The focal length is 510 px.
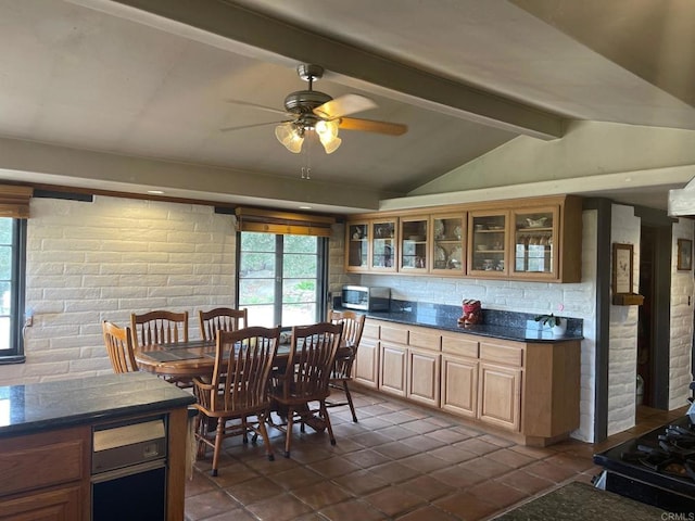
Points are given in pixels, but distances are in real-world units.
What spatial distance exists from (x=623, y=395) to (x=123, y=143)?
14.6ft

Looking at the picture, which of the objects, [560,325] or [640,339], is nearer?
[560,325]

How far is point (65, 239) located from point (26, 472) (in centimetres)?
290

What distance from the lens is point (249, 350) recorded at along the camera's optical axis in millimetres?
3350

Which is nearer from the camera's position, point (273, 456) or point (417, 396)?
point (273, 456)

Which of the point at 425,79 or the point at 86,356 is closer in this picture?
the point at 425,79

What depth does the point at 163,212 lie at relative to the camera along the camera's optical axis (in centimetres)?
462

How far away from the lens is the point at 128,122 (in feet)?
11.2

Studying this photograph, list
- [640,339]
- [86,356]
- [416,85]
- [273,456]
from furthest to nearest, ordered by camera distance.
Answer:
[640,339], [86,356], [273,456], [416,85]

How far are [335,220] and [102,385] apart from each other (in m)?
3.90

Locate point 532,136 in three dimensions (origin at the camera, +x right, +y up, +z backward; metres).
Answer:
(1.44, 0.97, -3.99)

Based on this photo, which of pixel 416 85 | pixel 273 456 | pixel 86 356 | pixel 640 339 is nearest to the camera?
pixel 416 85

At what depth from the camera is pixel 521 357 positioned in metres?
3.98

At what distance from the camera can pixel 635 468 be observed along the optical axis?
151 cm

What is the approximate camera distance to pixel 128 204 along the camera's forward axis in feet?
14.6

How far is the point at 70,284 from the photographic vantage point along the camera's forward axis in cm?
417

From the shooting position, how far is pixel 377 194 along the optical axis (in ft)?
17.9

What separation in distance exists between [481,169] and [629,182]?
1.43 m

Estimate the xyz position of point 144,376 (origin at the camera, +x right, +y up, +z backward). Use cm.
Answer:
(-94, -53, -237)

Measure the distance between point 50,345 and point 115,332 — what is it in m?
1.24

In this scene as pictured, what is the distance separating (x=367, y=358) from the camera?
527cm

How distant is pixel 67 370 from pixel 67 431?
9.07ft

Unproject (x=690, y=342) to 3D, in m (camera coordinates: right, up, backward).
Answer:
(3.53, -0.85, -5.30)
